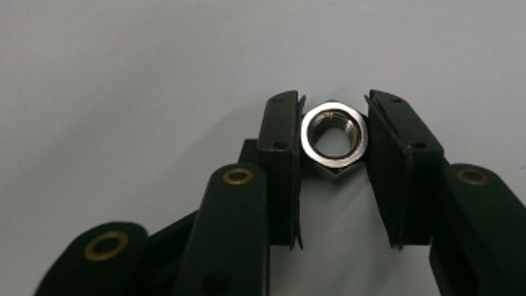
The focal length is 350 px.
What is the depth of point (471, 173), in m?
0.07
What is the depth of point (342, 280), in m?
0.10
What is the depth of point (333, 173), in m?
0.09
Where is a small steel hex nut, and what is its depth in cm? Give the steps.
Pixel: (331, 114)
Edge pixels: (311, 110), (357, 160)
Size in pixels = sqrt((357 - 311)^2 + (160 - 110)^2) = 68 px
Actual size: about 1.7 cm
Distance from the camera = focal length * actual size / size in pixels = 350 * 1.7 / 68 = 8.8 cm
